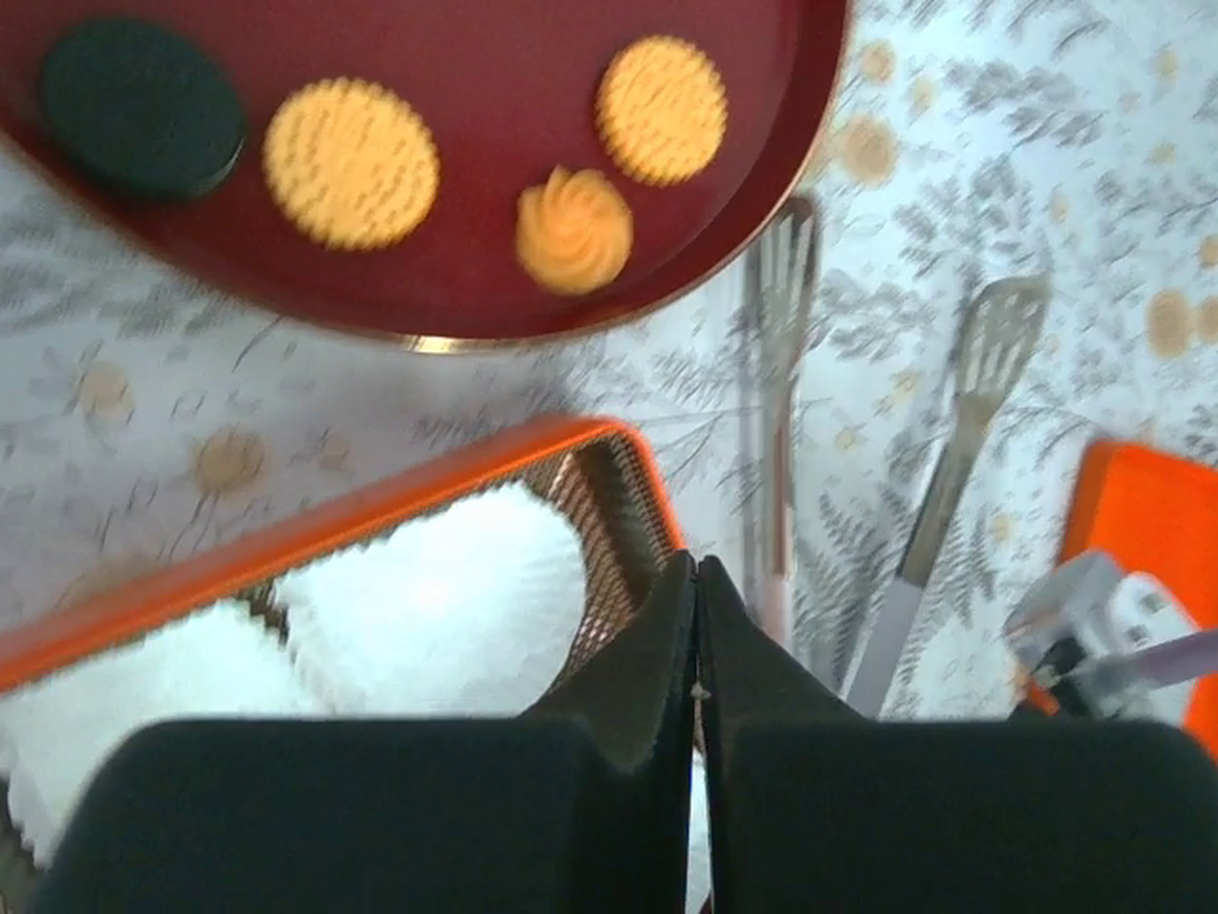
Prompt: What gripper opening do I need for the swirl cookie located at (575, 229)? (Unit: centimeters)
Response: About 4.0 centimetres

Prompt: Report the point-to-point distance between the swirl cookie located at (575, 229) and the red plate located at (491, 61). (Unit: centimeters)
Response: About 6.2 centimetres

